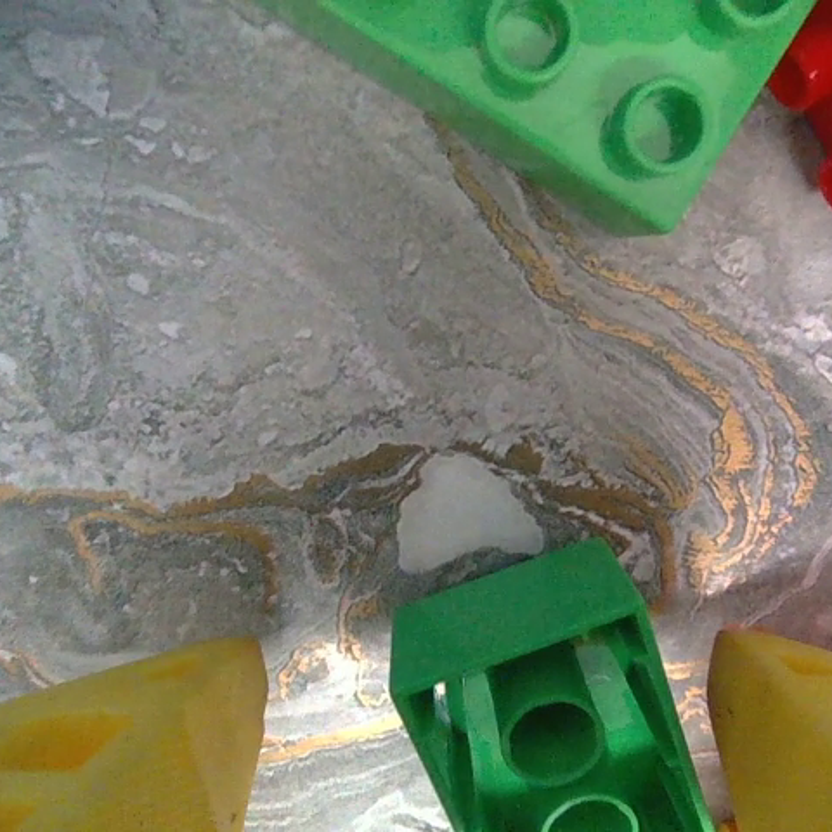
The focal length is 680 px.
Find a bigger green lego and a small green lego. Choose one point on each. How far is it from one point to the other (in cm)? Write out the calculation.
Bigger green lego: at (588, 71), depth: about 6.8 cm
Small green lego: at (545, 709), depth: about 9.0 cm
Difference in the image plane: about 7.4 cm
Depth difference = 9.0 - 6.8 = 2.2 cm
Total distance = sqrt(difference in the image plane^2 + depth difference^2) = sqrt(7.4^2 + 2.2^2) = 7.7 cm
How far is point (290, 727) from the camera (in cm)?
10.5
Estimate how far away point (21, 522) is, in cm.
9.4
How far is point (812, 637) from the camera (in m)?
0.110
